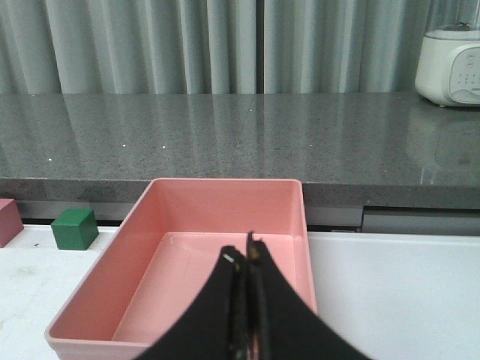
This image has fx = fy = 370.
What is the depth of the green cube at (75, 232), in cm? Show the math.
Real span: about 6.6 cm
Edges: (75, 208), (75, 249)
Span in pixels = 249 - 208 = 41 px
Distance = focal length * real span / span in pixels = 370 * 6.6 / 41 = 59.6 cm
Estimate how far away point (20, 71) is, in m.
1.269
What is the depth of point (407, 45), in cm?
110.1
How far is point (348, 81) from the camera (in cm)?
113.7
